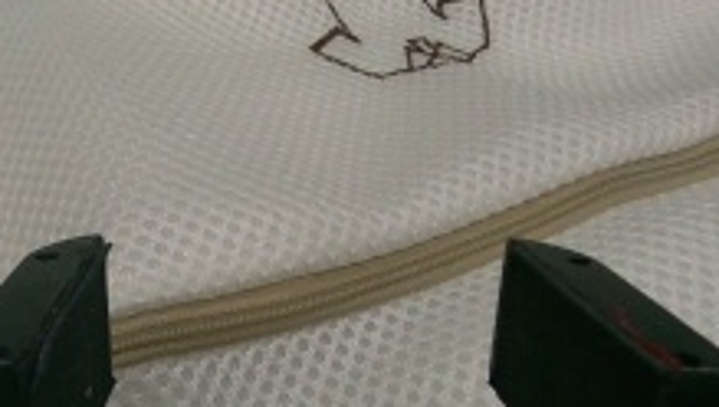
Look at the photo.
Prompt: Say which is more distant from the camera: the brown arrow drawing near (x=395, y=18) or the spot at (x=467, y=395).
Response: The brown arrow drawing near (x=395, y=18).

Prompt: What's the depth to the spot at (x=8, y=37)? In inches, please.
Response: 8.2 inches.

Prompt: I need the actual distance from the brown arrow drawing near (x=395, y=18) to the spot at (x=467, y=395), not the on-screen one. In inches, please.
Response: 5.4 inches.

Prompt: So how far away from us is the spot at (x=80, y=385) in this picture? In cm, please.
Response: 8.1 centimetres.

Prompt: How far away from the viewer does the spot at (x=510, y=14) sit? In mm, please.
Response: 240 millimetres.

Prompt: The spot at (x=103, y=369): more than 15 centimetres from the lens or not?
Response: No.

